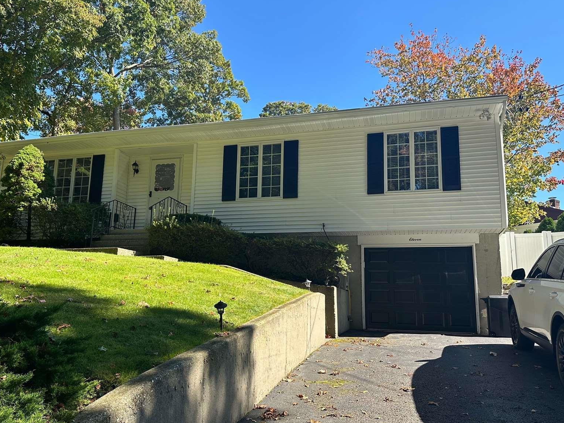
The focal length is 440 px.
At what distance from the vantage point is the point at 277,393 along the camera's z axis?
5.04 m

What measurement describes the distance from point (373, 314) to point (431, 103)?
5529 mm

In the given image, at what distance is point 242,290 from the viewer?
24.1 feet

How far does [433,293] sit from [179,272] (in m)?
6.99

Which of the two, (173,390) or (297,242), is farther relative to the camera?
(297,242)

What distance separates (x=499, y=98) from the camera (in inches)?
417

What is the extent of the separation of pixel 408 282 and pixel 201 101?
20.3 meters

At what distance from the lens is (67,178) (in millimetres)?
14199

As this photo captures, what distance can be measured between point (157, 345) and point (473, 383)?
3.81 metres

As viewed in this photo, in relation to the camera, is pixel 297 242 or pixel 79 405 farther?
pixel 297 242

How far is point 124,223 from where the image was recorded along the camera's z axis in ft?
44.4

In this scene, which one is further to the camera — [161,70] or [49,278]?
[161,70]

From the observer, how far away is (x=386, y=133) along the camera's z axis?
11857 mm

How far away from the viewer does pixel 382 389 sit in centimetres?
518

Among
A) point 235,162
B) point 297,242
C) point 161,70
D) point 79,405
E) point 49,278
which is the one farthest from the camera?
point 161,70

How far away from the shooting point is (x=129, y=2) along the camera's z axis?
22283 mm

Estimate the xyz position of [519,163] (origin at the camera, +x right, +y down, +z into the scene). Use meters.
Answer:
(11.17, -2.25, 21.40)

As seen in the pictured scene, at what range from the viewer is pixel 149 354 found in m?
3.72

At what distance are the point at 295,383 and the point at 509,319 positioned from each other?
396 centimetres

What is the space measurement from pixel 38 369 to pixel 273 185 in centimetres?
1025

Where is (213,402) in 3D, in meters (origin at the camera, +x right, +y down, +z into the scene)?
(-0.56, 1.57, 3.58)

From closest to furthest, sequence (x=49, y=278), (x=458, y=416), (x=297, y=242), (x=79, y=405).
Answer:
(x=79, y=405)
(x=458, y=416)
(x=49, y=278)
(x=297, y=242)

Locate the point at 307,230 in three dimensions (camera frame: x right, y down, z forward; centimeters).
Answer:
(69, 51, 1202)
